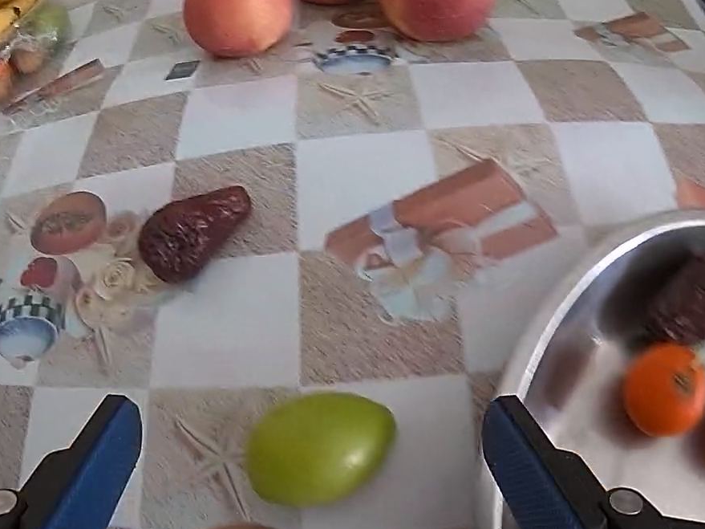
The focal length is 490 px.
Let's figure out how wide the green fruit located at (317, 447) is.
About 1.9 inches
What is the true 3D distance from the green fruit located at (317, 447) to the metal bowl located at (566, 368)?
About 4.0 inches
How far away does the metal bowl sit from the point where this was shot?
About 6.7 inches
